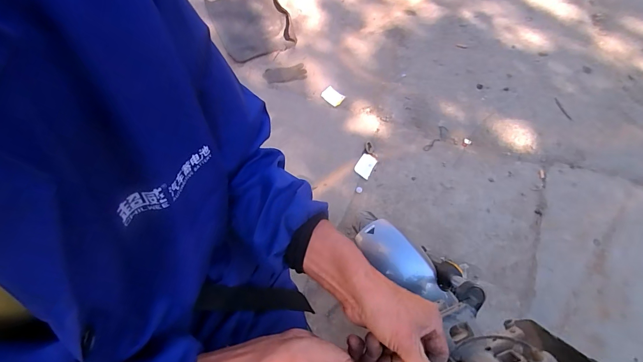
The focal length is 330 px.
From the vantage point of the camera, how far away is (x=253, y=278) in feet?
1.50

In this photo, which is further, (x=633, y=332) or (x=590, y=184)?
(x=590, y=184)

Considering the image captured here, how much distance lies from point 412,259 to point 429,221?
0.43 m

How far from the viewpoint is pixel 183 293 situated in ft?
1.13

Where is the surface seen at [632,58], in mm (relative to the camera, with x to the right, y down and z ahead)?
(1308, -515, 1368)

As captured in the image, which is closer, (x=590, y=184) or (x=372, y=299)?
(x=372, y=299)

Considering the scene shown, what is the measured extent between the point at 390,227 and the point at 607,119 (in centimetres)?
109.3

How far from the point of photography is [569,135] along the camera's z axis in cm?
119.4

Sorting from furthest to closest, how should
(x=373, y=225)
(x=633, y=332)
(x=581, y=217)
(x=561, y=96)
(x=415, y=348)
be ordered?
(x=561, y=96) > (x=581, y=217) > (x=633, y=332) > (x=373, y=225) > (x=415, y=348)

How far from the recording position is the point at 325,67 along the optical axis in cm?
143.5

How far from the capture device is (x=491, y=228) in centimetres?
108.4

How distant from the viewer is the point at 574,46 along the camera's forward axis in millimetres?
1405

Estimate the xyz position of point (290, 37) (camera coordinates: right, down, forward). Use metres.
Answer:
(-0.139, -0.641, 1.456)

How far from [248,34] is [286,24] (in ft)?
0.64

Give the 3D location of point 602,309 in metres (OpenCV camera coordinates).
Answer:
(0.780, 0.356, 0.901)

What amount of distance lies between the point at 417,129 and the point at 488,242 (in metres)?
0.48

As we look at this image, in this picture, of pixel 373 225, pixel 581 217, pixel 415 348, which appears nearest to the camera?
pixel 415 348

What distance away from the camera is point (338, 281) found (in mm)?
363

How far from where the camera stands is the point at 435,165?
120.4 centimetres

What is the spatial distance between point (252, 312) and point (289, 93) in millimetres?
1061

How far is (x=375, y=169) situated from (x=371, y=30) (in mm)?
722

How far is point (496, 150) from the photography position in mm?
1202

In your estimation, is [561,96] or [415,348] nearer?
[415,348]
